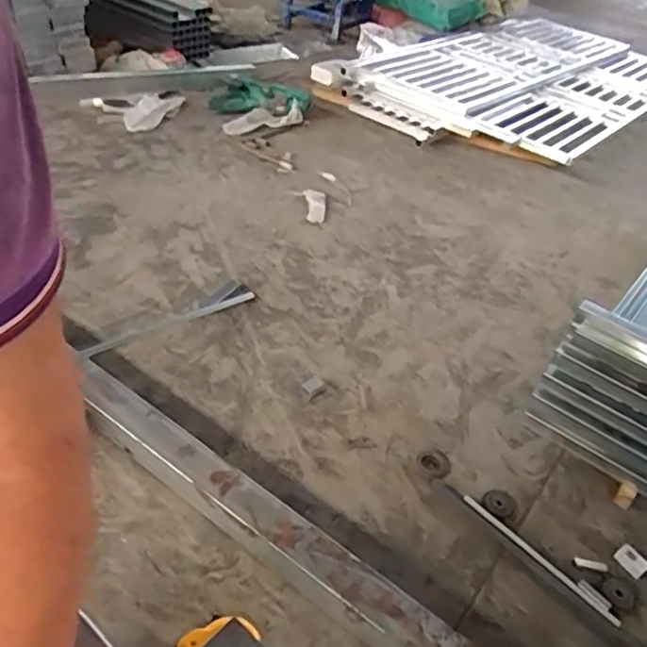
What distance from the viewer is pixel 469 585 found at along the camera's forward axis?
1.439 metres

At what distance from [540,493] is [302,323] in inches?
35.68

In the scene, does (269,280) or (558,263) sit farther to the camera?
(558,263)

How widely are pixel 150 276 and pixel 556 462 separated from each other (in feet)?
4.804

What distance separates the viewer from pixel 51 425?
11.79 inches

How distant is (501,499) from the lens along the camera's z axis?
5.339ft

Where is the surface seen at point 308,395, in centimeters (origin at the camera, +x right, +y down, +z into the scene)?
(-4.4, 21.6, 184.9)

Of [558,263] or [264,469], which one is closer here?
[264,469]

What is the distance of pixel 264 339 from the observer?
201.6 cm

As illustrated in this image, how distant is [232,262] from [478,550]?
131.5 cm

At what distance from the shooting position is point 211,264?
2.245 m

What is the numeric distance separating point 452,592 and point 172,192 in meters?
1.918

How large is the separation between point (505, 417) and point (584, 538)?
428mm

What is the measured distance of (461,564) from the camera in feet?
4.856

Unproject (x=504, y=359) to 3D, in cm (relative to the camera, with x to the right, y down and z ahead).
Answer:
(60.8, 12.2, 207.5)

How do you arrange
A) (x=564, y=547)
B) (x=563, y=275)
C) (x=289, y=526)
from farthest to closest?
(x=563, y=275)
(x=564, y=547)
(x=289, y=526)

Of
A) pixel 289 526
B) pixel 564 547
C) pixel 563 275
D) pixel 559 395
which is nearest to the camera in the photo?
pixel 289 526

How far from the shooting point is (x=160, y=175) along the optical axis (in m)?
2.681

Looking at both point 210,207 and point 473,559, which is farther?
point 210,207

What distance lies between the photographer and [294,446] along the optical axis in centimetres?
169.0

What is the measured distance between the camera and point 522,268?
2.407m

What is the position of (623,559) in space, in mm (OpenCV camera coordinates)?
(740, 582, 1519)

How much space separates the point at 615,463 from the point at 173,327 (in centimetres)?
136.8
